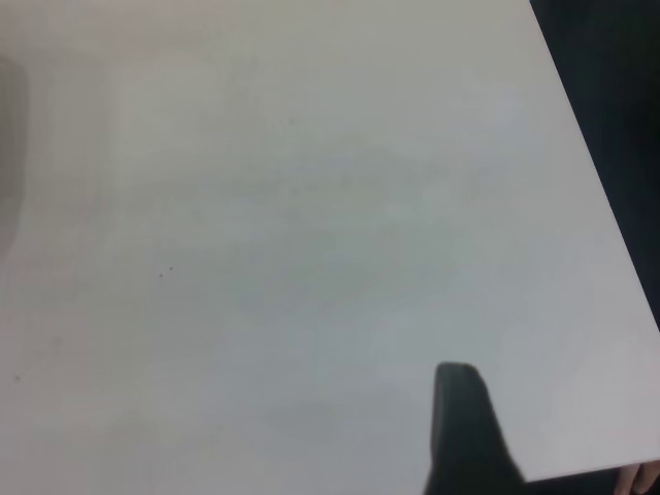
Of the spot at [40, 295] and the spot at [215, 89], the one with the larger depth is the spot at [215, 89].
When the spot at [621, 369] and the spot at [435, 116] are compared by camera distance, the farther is the spot at [435, 116].
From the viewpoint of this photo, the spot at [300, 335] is 17 inches away.
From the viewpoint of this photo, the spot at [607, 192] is 21 inches away.
